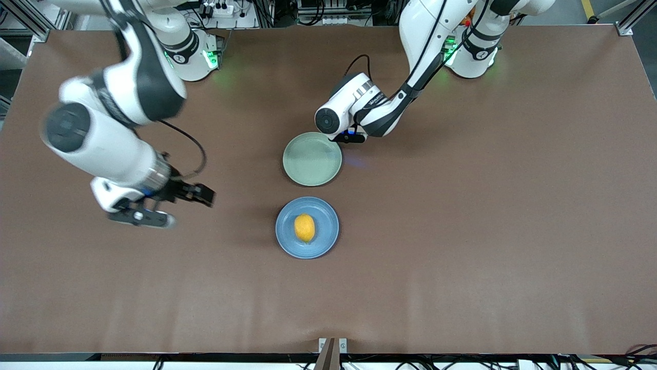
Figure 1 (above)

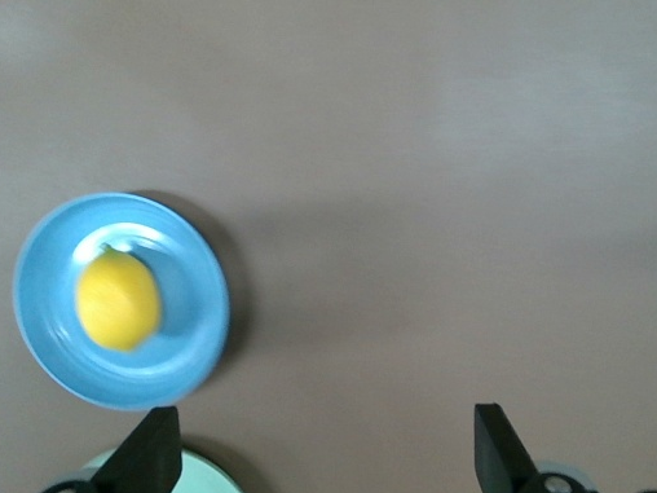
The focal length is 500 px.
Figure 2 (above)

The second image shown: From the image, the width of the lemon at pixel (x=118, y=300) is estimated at 72mm.
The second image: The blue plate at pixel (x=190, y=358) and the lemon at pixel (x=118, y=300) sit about 89mm from each other.
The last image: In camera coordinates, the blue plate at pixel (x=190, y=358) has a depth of 442mm.
